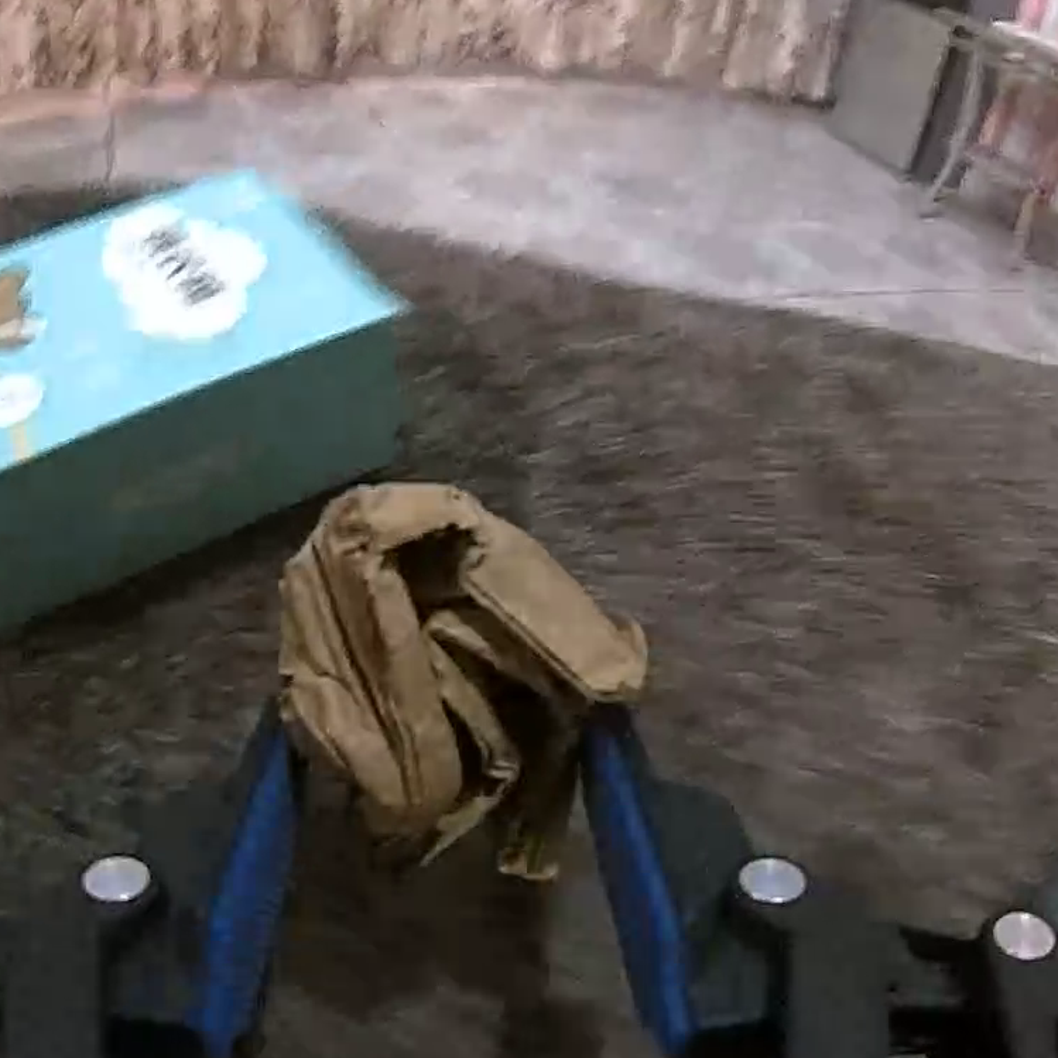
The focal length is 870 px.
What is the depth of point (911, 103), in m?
2.02
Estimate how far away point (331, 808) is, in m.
0.14
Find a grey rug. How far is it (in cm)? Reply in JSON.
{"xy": [862, 553], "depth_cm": 19.7}
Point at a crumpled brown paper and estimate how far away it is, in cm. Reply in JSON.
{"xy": [452, 666], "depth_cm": 10.4}
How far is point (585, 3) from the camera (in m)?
2.07
